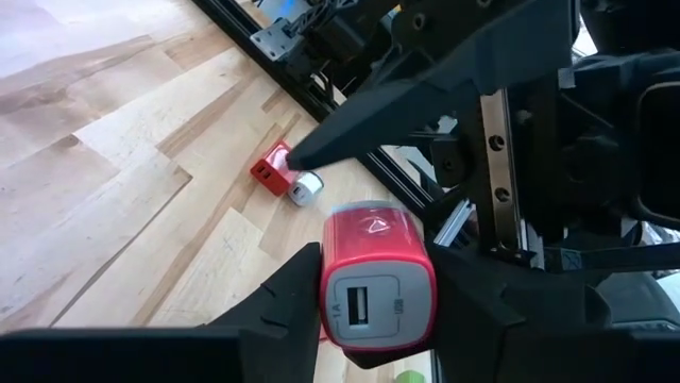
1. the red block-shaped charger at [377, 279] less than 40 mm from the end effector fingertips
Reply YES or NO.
YES
